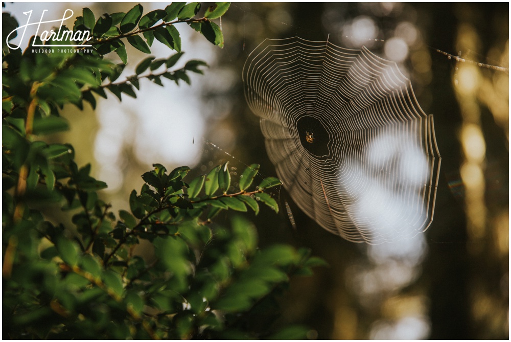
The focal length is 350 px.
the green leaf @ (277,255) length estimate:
2.7 cm.
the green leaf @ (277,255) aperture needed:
1.2 cm.
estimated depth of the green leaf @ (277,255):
22.1 cm.
